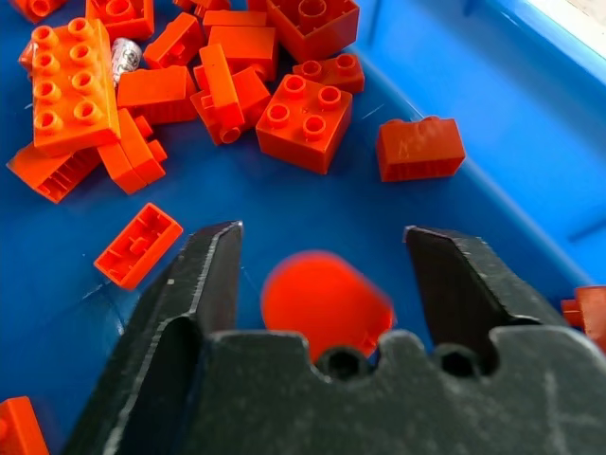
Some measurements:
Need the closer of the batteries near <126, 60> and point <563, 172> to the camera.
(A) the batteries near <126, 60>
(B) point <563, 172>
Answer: B
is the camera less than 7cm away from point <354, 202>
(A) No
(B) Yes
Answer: A
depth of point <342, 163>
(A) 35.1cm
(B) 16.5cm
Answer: B
